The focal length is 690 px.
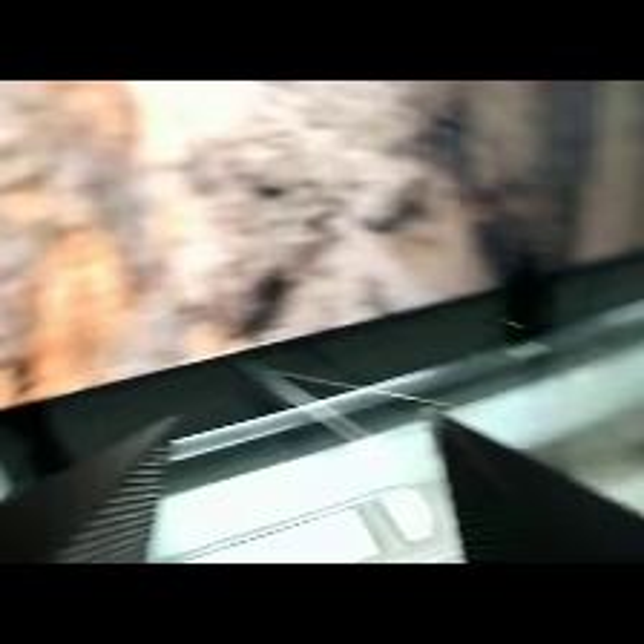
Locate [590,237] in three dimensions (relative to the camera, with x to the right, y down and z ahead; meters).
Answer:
(0.199, -0.066, 0.474)

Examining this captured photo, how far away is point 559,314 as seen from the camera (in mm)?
489

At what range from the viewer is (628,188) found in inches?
18.95

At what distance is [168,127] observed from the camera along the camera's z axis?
348 millimetres

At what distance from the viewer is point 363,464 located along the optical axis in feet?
1.466

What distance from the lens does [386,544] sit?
1.521 feet

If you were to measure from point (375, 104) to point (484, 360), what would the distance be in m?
0.188

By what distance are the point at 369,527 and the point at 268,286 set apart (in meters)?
0.182

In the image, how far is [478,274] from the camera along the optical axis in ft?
1.435

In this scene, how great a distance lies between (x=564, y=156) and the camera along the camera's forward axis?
17.87 inches

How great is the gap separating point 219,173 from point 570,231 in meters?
0.247

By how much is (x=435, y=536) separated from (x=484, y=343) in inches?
5.42

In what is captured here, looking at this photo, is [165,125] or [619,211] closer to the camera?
[165,125]

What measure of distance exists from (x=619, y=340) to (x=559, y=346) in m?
0.059

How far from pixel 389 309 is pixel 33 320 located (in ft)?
0.656

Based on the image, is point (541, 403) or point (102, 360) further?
point (541, 403)

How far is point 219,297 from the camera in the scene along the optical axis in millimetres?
374

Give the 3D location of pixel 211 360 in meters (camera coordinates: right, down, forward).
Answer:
(-0.050, 0.016, 0.388)

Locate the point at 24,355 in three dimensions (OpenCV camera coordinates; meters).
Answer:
(-0.139, 0.011, 0.346)

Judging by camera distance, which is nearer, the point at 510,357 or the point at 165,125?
the point at 165,125

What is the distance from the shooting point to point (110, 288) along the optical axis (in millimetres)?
354
